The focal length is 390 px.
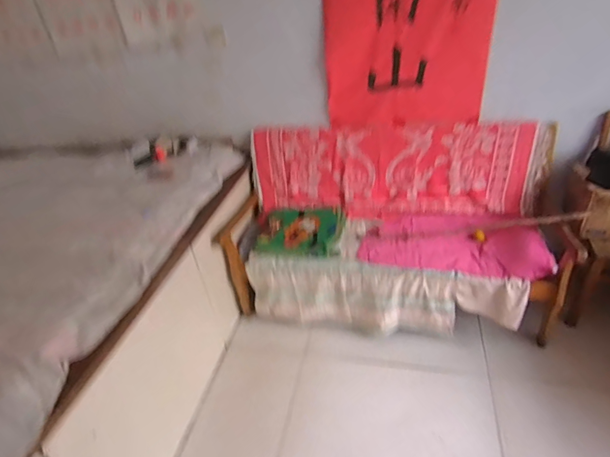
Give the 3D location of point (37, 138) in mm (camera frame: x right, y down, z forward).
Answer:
(-1574, -527, 2275)

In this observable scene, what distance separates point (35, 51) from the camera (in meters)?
2.00

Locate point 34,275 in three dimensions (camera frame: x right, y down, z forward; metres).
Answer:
(-0.985, 0.170, 1.409)

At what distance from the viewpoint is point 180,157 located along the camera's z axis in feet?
6.65

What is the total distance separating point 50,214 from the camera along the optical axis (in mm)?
1831

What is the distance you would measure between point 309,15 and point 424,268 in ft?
3.86

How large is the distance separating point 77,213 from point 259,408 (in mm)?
1173

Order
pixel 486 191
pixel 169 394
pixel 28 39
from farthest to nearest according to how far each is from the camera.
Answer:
pixel 28 39
pixel 486 191
pixel 169 394

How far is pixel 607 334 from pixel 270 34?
6.716 feet

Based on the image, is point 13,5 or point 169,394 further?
point 13,5

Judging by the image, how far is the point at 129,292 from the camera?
1242mm

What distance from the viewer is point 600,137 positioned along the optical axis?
166.2 centimetres

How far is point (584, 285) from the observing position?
1.73 metres

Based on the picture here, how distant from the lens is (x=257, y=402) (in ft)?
5.02

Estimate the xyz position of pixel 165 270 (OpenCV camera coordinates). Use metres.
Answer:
(-0.511, 0.154, 1.412)

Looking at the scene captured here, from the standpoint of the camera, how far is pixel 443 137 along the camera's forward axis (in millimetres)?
1761

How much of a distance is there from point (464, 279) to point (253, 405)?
990mm

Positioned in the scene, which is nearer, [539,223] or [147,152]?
[539,223]

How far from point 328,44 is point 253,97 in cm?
44.6

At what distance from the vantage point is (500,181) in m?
1.75

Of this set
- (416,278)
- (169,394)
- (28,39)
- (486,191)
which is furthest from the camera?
(28,39)

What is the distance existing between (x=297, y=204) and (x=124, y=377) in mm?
1120

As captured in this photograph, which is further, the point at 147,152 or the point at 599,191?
the point at 147,152
